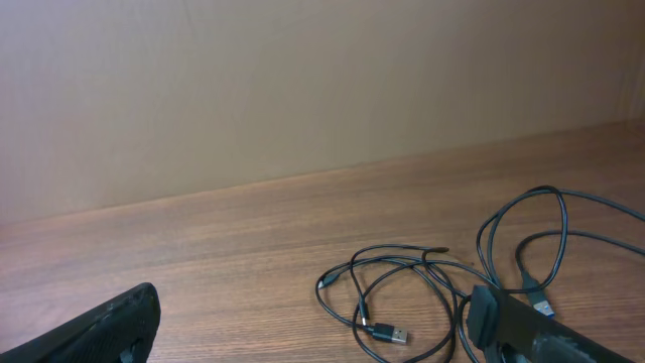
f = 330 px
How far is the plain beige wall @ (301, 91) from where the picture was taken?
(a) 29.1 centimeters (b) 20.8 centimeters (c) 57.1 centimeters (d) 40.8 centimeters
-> (c)
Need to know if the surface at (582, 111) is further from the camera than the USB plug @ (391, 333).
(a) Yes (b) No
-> (a)
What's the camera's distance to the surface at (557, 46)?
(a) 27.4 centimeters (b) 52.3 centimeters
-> (b)
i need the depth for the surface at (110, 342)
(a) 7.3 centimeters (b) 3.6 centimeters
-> (a)
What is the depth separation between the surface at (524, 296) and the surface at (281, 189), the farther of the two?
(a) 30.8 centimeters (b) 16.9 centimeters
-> (a)
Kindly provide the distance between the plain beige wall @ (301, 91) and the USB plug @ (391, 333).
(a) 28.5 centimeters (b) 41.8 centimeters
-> (b)
